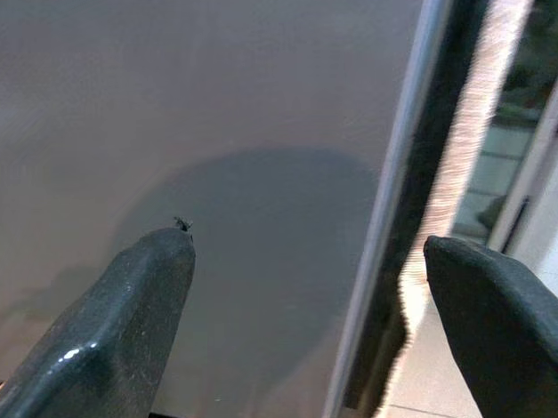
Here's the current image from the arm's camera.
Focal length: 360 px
[request] Need depth of the surface at [292, 402] from the camera. In m, please. Use a full sentence.
[reply] From where the picture was taken, the surface at [292, 402] is about 0.230 meters away.
[request] What is the distance between the surface at [319, 298] and the surface at [80, 240], measured point to point (m)? Use a full sentence.
[reply] The direct distance between the surface at [319, 298] and the surface at [80, 240] works out to 0.133 meters.
[request] What depth would a depth sensor at the camera report for the surface at [319, 298] (m)? Use a full sentence.
[reply] The surface at [319, 298] is at a depth of 0.194 meters.
[request] What is the depth value of the surface at [152, 343] (m)? Use a full sentence.
[reply] Looking through the camera, the surface at [152, 343] is about 0.071 meters away.
[request] Which is the far one, the surface at [75, 88] or the surface at [80, 240]? Use a full sentence.
[reply] Of the surface at [75, 88] and the surface at [80, 240], the one sitting further away is the surface at [80, 240].
[request] Is the surface at [68, 30] at a shallower depth than the surface at [360, 381]?
[reply] Yes.
